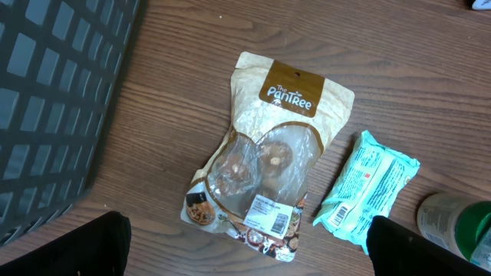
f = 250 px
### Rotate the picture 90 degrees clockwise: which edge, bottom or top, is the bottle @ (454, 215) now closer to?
Bottom

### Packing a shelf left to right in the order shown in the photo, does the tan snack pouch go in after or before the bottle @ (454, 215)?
Before

